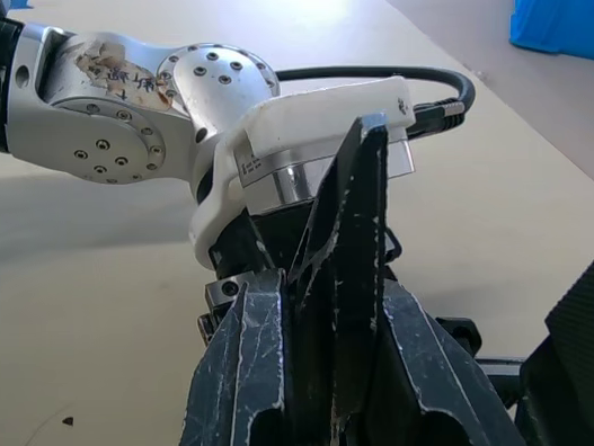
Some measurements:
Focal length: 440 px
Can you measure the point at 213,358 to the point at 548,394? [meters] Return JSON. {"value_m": 0.082}
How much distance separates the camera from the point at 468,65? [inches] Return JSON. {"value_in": 15.3}
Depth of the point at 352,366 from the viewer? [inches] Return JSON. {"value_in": 2.8}
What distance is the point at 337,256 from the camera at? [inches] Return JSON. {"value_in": 2.6}
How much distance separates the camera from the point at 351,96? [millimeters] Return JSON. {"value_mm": 119}
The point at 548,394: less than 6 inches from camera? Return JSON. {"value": true}
